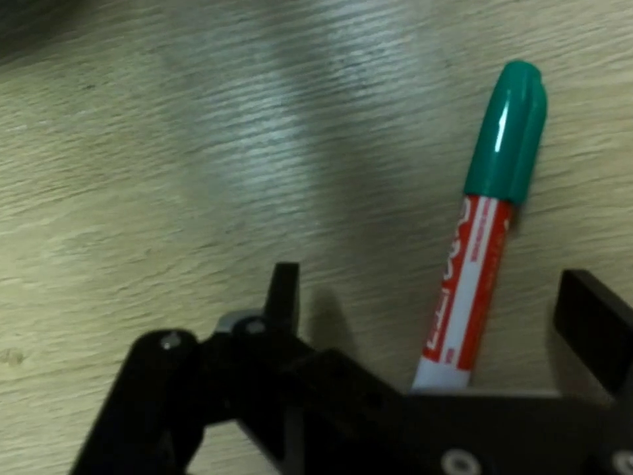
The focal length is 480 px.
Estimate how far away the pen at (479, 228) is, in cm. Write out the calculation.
Real size ≈ 1.7 cm
Edges: (458, 223), (506, 235)
Apparent size = sqrt((506 - 458)^2 + (235 - 223)^2) = 49 px
Depth = focal length * real size / apparent size = 480 * 1.7 / 49 = 16.7 cm
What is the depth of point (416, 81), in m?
0.18
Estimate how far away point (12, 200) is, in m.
0.20
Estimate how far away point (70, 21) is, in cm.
20.3
